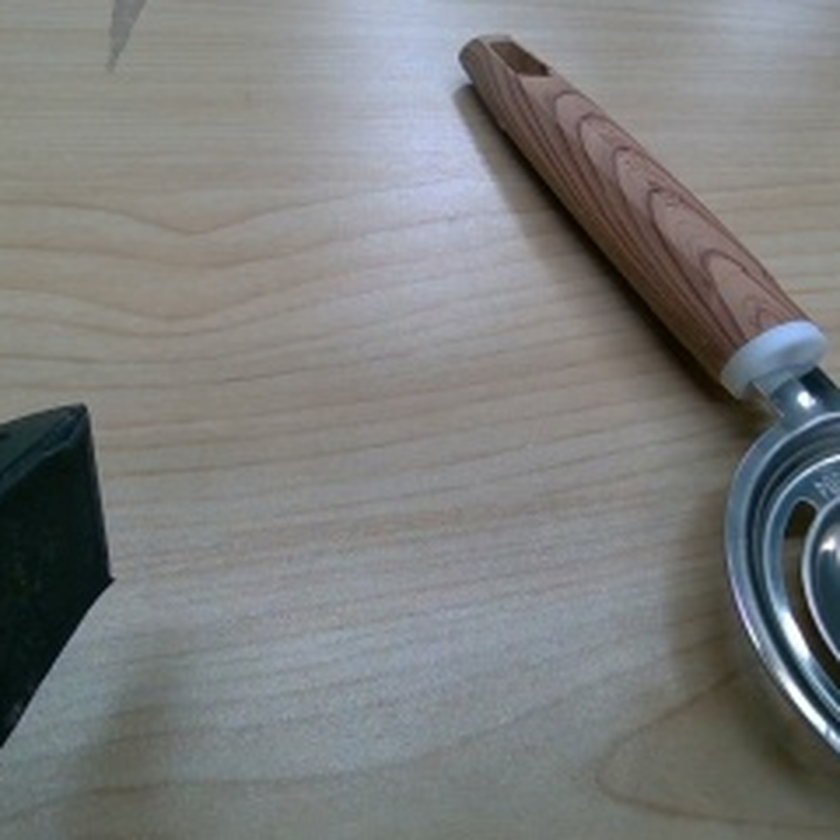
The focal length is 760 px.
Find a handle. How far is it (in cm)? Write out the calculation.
Position in the image: (694, 271)
Endpoints: (598, 243), (669, 180)
Size in the image = √((669 - 598)² + (243 - 180)²) = 95 px
Physical size ≈ 1.8 cm
Distance = focal length · physical size / size in the image = 760 · 1.8 / 95 = 14.4 cm
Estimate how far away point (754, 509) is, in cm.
11.9
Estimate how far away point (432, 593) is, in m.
0.118
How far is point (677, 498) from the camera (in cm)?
13.1
